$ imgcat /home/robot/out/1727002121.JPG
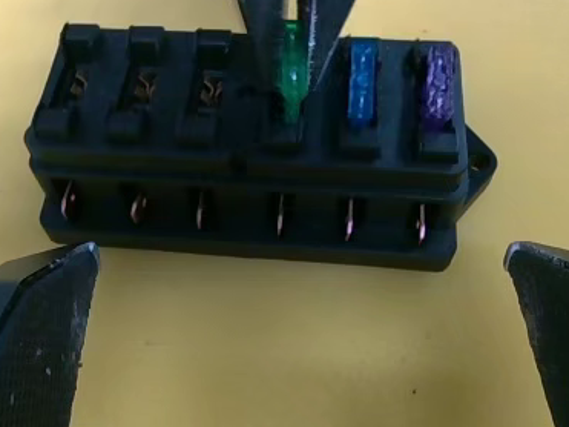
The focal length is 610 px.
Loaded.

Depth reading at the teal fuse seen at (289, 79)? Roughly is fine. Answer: 11 centimetres
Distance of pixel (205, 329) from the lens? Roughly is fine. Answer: 13 centimetres
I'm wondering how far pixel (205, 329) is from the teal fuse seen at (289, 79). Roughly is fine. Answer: 5 centimetres
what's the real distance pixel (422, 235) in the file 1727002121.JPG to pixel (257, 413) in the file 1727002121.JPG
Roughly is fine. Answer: 5 centimetres
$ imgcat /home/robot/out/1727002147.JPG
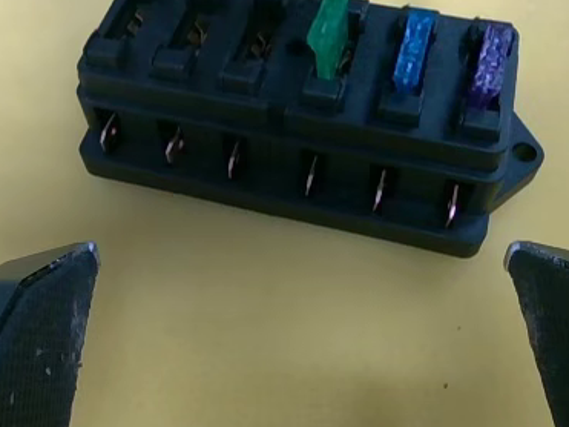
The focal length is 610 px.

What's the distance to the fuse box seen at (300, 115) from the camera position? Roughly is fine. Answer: 13 centimetres
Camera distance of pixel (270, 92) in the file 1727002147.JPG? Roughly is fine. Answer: 13 centimetres
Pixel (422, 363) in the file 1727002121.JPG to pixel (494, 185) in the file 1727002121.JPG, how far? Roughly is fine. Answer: 5 centimetres
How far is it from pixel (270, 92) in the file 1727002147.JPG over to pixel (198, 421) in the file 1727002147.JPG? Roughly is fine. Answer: 7 centimetres
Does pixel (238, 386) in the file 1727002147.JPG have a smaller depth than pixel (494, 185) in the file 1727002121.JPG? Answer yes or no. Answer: yes
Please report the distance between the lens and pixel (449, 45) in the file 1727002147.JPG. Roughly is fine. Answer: 13 centimetres
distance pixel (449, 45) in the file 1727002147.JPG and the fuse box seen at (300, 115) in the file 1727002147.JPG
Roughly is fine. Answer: 4 centimetres
